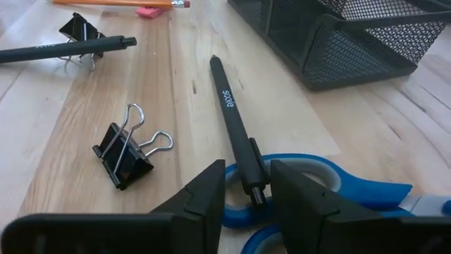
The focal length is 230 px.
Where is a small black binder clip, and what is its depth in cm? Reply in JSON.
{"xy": [125, 162], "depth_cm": 11.6}
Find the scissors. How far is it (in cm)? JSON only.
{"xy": [384, 197], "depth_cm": 10.3}
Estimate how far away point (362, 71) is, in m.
0.175
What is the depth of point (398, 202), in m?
0.103
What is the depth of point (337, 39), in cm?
14.5
